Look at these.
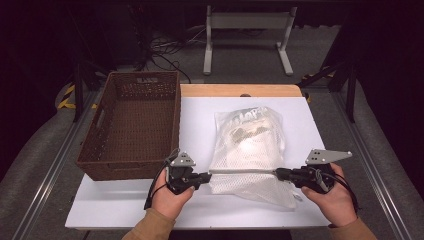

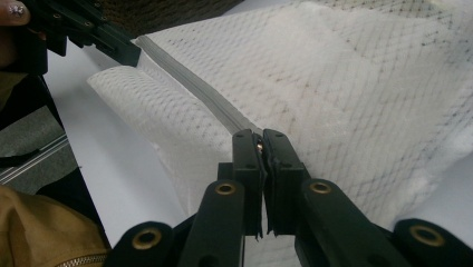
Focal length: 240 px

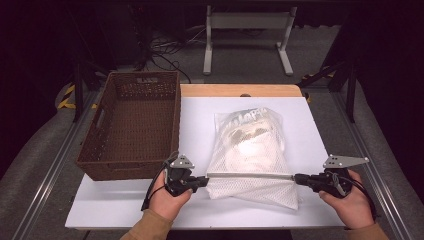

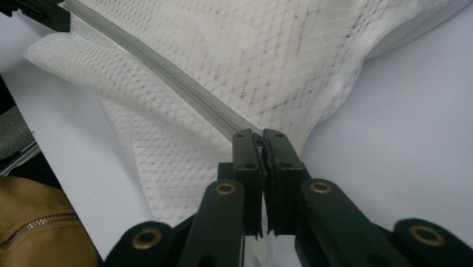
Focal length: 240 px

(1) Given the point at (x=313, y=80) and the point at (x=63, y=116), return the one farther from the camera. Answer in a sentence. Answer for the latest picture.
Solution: Depth comparison of the point at (x=313, y=80) and the point at (x=63, y=116): the farther is the point at (x=63, y=116).
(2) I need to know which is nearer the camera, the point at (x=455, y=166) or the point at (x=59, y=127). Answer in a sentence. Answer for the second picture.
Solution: Between the point at (x=59, y=127) and the point at (x=455, y=166), the nearer to the camera turns out to be the point at (x=455, y=166).
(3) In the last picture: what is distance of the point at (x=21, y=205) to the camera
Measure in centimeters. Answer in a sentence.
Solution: The point at (x=21, y=205) lies at roughly 24.5 centimeters from the camera.
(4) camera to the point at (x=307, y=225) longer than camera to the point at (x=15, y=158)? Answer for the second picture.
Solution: no
